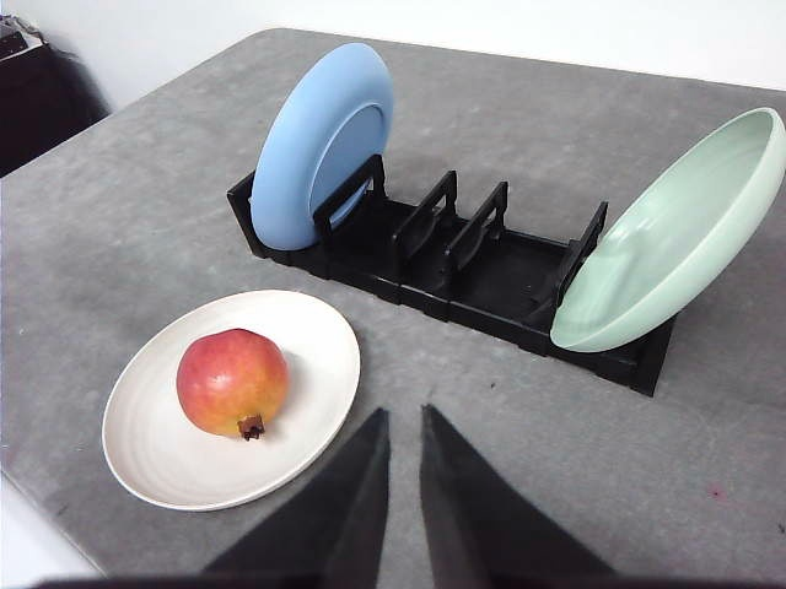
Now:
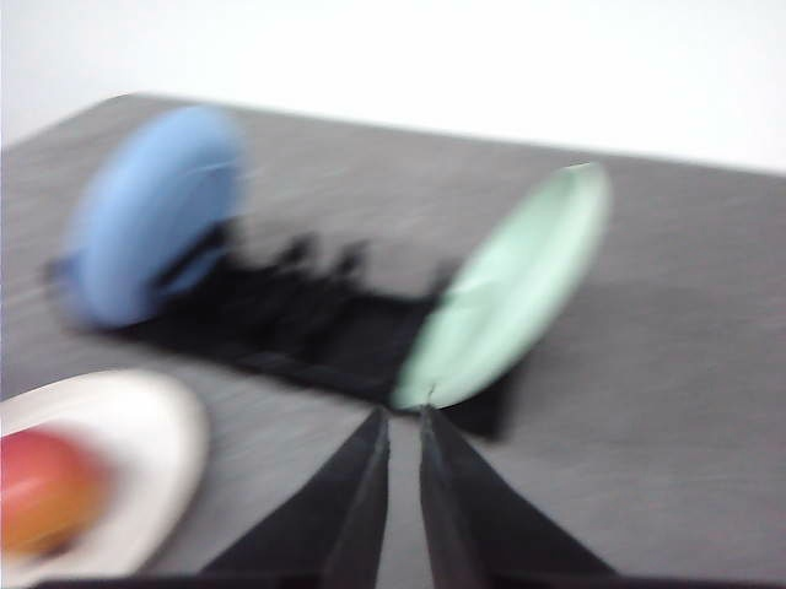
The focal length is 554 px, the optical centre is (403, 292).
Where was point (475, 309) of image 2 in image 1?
[626, 256]
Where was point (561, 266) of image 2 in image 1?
[746, 217]
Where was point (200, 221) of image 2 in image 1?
[358, 156]
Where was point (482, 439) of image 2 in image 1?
[624, 390]
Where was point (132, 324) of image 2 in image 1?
[297, 249]
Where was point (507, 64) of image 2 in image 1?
out of view
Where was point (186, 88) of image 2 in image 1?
[329, 21]
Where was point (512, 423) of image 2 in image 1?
[658, 373]
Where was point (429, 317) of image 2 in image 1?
[576, 261]
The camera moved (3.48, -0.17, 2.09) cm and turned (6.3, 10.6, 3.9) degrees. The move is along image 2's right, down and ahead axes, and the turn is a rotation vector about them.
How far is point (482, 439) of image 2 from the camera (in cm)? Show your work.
Match in image 1: (624, 390)
Lens distortion: small
With the camera's turn undone = (624, 390) rotated by (-6.3, -10.6, -3.9) degrees = (524, 436)
Shift in x = 524 - 482 = 42 px
Pixels from centre = 524 - 403 = 121 px
Depth = (focal length × move right - pixels from centre × move ahead) / shift = (554 × 3.48 - 121 × 2.09) / 42 = (1927.92 - 252.89) / 42 = 1675.03 / 42 = 39.9 cm
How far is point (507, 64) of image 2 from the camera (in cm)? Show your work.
Match in image 1: out of view, so can't triangulate
Depth ≈ 72.8 cm
